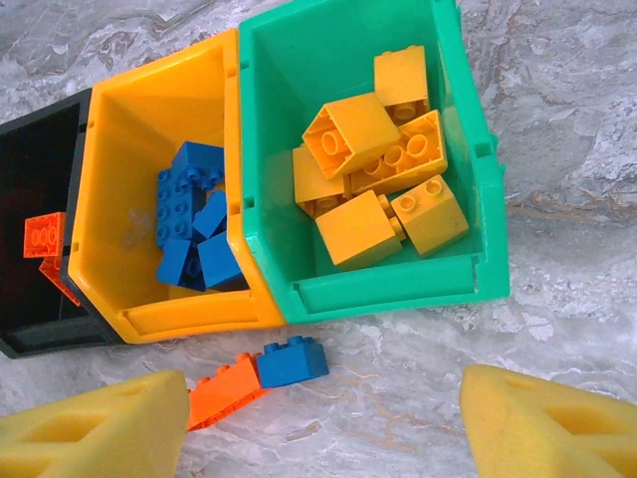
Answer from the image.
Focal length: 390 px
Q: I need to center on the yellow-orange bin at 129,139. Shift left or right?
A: Left
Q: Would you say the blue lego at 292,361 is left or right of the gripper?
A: Left
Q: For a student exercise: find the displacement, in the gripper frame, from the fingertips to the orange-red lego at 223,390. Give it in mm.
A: 58 millimetres left, 107 millimetres down, 100 millimetres forward
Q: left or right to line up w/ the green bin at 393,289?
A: Right
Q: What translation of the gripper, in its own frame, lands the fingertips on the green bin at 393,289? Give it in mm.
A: 37 millimetres right, 37 millimetres down, 101 millimetres forward
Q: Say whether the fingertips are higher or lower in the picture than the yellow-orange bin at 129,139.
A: Lower
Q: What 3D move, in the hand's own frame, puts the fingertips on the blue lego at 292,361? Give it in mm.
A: 16 millimetres left, 84 millimetres down, 99 millimetres forward
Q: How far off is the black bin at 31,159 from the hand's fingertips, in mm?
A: Around 367 millimetres
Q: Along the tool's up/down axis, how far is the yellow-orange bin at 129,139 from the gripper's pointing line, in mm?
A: 17 millimetres up
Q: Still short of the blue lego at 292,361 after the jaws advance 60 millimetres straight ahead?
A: Yes
